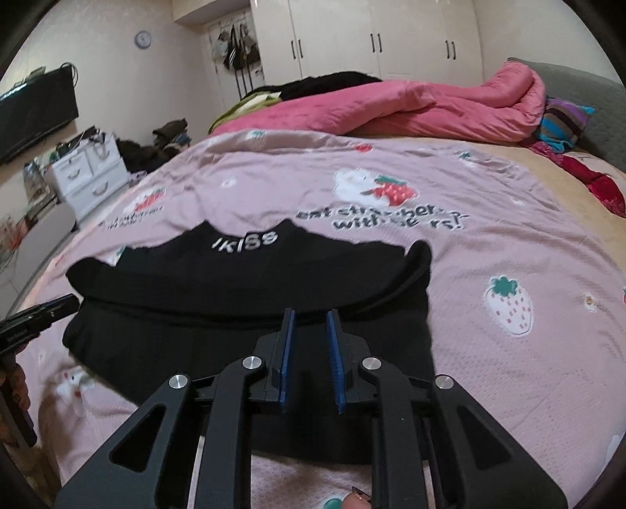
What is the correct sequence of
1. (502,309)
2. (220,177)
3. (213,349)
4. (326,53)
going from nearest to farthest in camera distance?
(213,349)
(502,309)
(220,177)
(326,53)

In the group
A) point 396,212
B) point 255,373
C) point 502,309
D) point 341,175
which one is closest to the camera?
point 255,373

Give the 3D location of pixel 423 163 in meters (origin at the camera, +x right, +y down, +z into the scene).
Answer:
(0.251, -0.209, 0.465)

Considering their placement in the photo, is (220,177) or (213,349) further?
(220,177)

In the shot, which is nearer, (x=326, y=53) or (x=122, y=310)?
(x=122, y=310)

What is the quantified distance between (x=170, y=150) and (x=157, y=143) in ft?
0.83

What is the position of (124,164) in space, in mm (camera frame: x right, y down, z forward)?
(-1384, -686, 1278)

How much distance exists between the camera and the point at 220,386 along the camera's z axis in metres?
0.06

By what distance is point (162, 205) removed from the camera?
1.540 feet

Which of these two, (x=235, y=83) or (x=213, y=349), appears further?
(x=235, y=83)

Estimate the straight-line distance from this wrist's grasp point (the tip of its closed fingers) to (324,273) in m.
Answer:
0.10

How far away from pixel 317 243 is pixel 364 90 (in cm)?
71.7

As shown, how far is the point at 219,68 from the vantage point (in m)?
2.33

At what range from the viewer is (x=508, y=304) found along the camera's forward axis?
0.18 metres

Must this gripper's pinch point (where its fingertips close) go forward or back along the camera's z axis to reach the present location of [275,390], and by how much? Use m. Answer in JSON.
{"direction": "back", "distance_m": 0.064}

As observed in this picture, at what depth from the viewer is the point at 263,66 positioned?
1919mm

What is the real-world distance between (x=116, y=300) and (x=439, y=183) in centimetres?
51.2

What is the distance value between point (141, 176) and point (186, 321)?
1.73 meters

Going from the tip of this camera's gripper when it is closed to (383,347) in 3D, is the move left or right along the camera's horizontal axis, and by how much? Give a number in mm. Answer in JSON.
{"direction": "right", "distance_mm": 48}

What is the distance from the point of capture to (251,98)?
101.3 cm

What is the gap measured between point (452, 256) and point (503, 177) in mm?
357

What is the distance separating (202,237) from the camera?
1.045ft

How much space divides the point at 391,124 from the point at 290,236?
0.68m

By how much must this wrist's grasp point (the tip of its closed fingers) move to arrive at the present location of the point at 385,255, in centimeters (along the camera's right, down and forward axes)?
(7.3, -3.8, 10.0)

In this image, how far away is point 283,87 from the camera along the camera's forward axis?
0.96 meters

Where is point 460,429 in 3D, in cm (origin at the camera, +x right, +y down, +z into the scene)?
(4.0, 4.6, 4.2)

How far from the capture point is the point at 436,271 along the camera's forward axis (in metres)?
0.23
